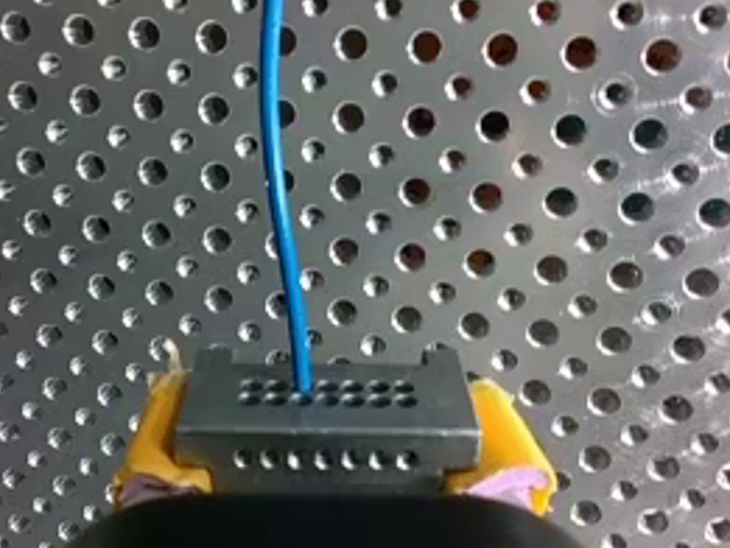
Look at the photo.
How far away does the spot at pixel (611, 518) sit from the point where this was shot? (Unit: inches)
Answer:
Depth: 10.7in.
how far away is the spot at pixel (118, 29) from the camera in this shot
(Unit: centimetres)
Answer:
Close to 24.0cm.
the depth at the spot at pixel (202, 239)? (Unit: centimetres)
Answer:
The camera is 25.9cm from the spot at pixel (202, 239).
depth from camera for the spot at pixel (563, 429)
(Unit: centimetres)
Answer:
Around 26.7cm.
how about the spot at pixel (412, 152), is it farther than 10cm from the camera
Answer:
Yes
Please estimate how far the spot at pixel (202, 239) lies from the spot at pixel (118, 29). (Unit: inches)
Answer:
Around 2.6in.
